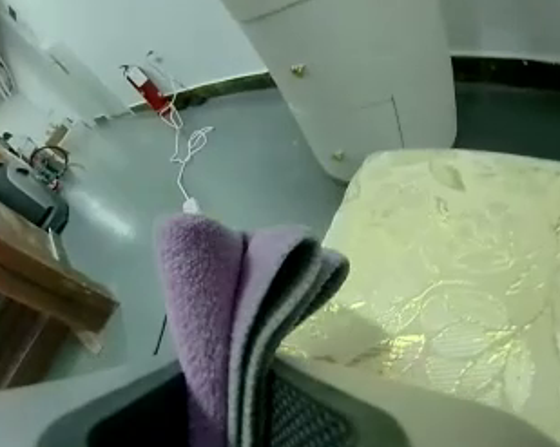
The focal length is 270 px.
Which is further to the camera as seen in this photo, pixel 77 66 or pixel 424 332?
pixel 77 66

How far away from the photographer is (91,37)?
1.526 metres

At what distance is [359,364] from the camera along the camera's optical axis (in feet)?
0.399

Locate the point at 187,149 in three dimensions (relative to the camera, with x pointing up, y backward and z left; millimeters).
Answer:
(391, -1342, 474)

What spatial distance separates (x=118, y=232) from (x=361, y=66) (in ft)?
4.239

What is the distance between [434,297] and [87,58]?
2.913 metres

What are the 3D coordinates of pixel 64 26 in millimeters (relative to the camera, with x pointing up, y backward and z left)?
(1665, -1515, 1708)

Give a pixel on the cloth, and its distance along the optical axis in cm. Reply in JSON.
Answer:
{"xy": [209, 328], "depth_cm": 8.2}

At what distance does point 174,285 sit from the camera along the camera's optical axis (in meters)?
0.083

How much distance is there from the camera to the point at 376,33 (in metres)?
0.374

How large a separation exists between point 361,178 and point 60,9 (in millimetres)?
2575

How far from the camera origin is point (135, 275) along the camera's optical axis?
984 millimetres

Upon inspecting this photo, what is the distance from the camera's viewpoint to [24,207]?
1463mm

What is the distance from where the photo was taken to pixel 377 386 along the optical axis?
0.077 metres

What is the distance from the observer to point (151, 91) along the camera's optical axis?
5.637 feet

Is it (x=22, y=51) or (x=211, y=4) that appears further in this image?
(x=22, y=51)

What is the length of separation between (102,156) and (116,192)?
1.023 metres

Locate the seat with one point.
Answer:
[550, 274]
